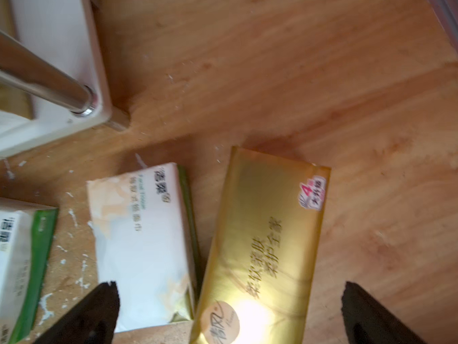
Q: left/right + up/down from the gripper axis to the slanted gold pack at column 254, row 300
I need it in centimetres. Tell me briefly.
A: Go 1.6 centimetres right and 7.8 centimetres down.
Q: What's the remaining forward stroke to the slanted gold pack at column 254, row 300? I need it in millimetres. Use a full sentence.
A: In the pointing direction, the distance still to close between the jaws and the slanted gold pack at column 254, row 300 is 54 millimetres.
